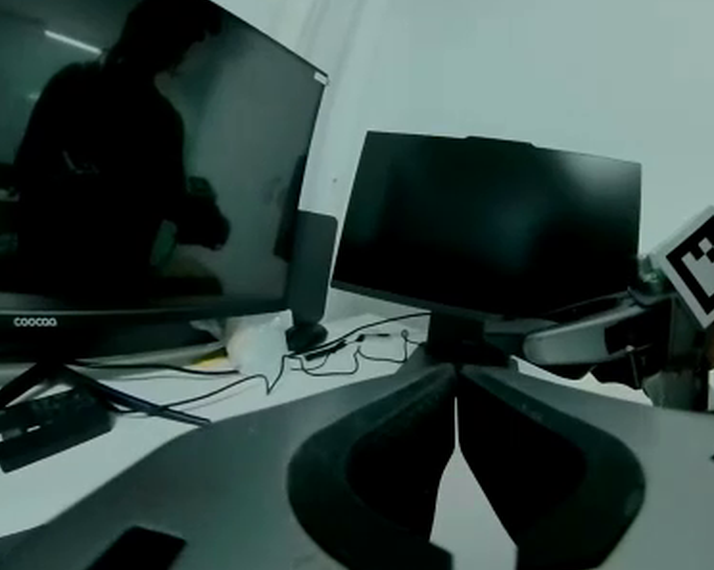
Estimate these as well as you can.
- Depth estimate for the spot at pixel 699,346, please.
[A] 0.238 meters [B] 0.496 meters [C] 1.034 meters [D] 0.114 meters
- D
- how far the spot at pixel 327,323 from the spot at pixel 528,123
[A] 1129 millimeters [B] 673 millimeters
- B
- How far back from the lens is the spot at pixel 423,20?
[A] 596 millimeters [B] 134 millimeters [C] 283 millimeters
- A
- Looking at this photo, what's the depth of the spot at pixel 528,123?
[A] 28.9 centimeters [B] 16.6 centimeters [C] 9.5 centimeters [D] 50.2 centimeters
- D
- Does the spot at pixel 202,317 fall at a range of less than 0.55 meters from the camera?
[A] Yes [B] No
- A
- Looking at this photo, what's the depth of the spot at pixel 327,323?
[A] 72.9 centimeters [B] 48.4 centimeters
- A
